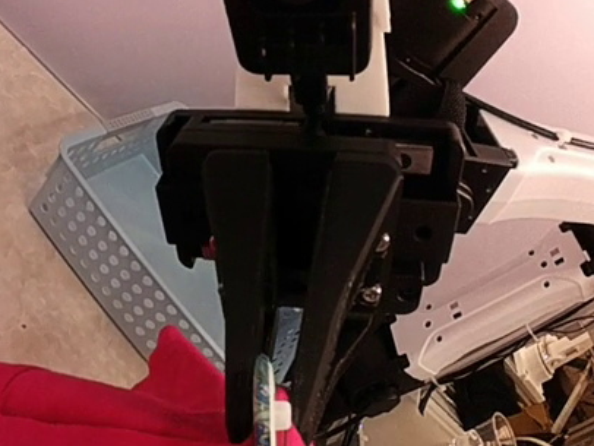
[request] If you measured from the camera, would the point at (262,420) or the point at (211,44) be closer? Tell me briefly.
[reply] Should be the point at (262,420).
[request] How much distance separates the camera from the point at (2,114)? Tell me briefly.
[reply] Around 437 millimetres.
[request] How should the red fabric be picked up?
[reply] Pinch a raised fold gently and lift slowly so it doesn't snag.
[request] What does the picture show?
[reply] A black robot gripper is seen from above near a perforated plastic basket, some red fabric and assorted equipment.
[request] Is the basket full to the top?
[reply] No, it looks mostly empty.
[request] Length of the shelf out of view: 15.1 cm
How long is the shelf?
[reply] 15.1 cm
